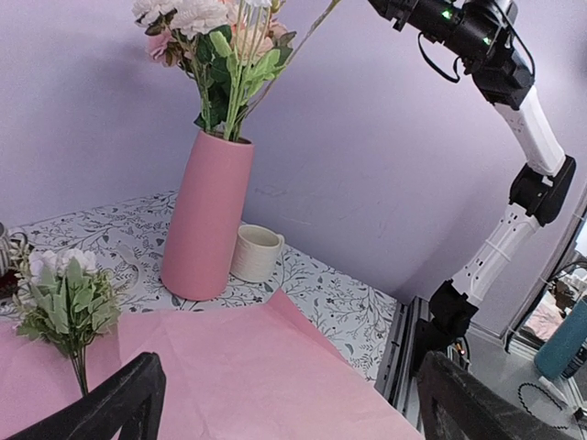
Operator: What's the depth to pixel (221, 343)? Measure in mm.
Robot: 434 millimeters
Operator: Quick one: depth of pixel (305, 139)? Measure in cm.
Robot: 81.1 centimeters
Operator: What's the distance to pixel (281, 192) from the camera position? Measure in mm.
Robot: 873 millimeters
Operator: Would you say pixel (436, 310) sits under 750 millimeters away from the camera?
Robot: Yep
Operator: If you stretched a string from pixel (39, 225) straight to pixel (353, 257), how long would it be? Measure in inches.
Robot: 30.0 inches
